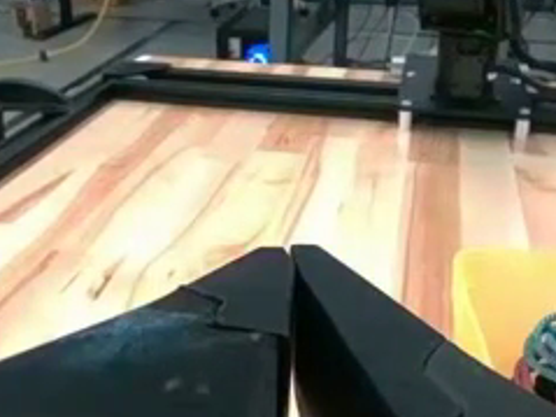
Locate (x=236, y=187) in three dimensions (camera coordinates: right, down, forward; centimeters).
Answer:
(-3.5, -1.7, 60.4)

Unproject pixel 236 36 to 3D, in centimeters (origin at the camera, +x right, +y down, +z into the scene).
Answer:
(-16.7, -67.0, 288.8)

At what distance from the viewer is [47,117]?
0.699m

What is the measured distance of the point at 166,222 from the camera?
1.786 feet

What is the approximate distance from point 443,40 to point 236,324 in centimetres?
69.8

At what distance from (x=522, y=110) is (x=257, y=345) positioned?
27.11 inches

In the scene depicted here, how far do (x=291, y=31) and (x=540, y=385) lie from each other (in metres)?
2.043

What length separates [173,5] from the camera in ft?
17.205

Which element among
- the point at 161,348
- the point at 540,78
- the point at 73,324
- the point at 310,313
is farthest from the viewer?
the point at 540,78

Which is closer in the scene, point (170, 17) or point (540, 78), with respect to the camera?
point (540, 78)

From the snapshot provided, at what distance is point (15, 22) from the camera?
4.957 m

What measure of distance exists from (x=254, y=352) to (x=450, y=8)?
2.244 feet

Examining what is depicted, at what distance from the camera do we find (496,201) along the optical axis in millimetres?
589

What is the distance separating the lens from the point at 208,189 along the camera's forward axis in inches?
23.55

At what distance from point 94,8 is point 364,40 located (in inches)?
96.64

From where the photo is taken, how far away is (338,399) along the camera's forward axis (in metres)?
0.079

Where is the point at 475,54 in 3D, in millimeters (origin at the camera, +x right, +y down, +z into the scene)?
(186, -147, 726)

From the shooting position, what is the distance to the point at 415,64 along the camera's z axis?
0.821 m

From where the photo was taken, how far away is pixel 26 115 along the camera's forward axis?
716 millimetres

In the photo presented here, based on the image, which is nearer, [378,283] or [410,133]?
[378,283]

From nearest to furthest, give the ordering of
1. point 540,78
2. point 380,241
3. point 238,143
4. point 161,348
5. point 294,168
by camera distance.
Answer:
point 161,348 → point 380,241 → point 294,168 → point 238,143 → point 540,78

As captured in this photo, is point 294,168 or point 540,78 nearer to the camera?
point 294,168

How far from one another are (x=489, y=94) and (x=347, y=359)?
2.321 ft
